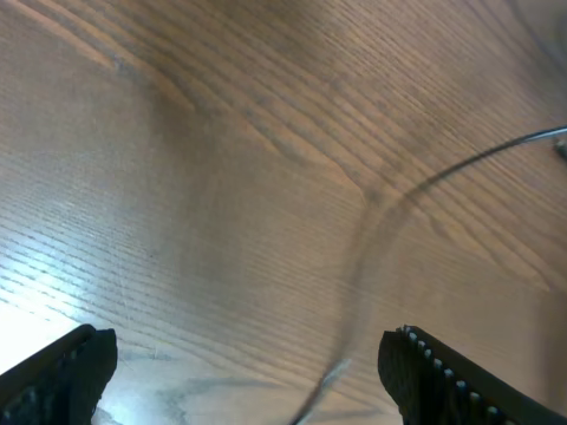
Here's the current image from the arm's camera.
[INFO] the point at 311,93 camera depth (inches): 12
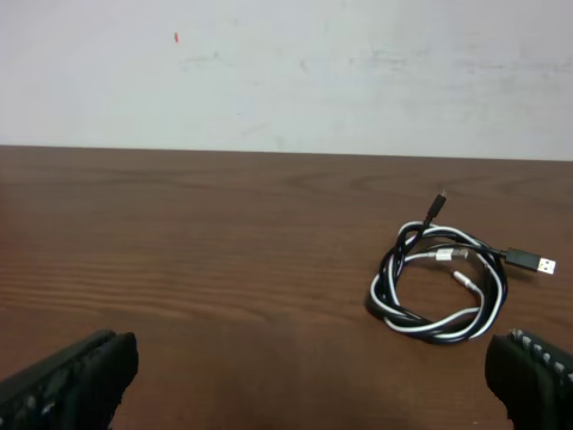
[INFO] the point at 42,159 camera depth (inches): 24
